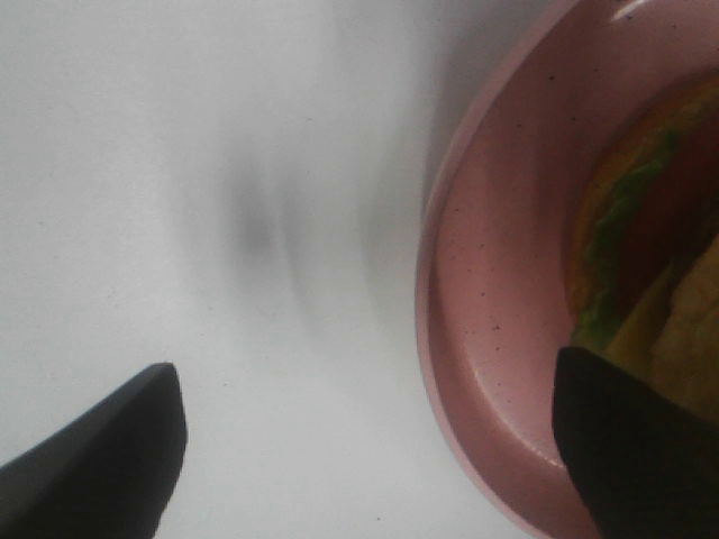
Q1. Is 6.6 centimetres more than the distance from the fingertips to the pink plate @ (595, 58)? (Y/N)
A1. N

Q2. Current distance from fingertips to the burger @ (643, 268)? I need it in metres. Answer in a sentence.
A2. From the end effector fingertips to the burger @ (643, 268) it is 0.086 metres.

